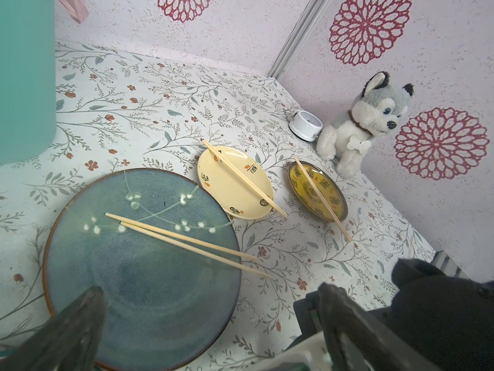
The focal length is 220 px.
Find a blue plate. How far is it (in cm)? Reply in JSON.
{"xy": [122, 301], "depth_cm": 21.5}
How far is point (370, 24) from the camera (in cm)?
66.6
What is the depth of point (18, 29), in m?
0.177
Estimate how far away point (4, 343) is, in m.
0.178
